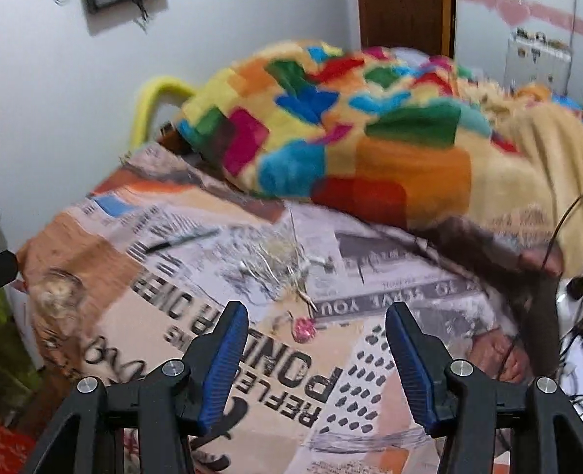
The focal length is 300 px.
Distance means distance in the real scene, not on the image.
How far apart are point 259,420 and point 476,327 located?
258 millimetres

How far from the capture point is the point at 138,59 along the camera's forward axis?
1.073 m

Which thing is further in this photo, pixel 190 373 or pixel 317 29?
pixel 317 29

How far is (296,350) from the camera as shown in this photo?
1.023 feet

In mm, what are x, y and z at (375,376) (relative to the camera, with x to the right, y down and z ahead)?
(82, 141, 276)

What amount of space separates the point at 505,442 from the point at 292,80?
889 mm

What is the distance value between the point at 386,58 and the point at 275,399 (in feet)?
3.096

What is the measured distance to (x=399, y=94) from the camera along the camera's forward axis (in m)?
0.622

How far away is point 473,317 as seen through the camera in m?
0.298

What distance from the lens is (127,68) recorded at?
3.456ft

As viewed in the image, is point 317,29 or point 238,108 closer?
point 238,108

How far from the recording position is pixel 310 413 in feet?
0.856

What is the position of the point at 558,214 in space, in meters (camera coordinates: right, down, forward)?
(0.381, -0.032, 0.311)

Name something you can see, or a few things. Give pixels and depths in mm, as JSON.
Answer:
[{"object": "wrapper", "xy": [281, 266], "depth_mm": 395}]

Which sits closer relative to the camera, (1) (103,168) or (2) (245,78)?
(2) (245,78)

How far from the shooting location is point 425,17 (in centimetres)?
185.6

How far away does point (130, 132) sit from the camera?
120.7 centimetres

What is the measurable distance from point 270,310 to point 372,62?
2.470 feet
